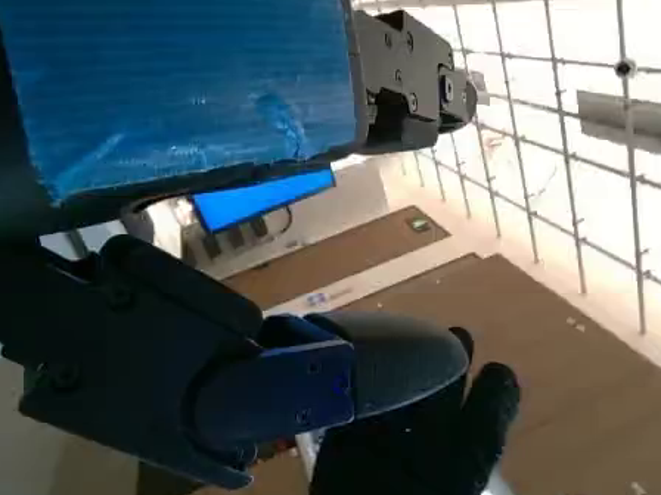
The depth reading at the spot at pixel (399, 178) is 5.20 m.
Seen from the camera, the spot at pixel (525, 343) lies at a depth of 2.85 m.
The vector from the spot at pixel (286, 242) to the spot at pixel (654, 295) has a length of 2.70 m.
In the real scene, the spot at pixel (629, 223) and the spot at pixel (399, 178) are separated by 2.38 m, point to point.
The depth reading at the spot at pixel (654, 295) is 2.98 m.
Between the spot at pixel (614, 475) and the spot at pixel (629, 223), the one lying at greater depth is the spot at pixel (629, 223).
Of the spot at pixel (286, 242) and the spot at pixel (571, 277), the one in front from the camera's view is the spot at pixel (571, 277).
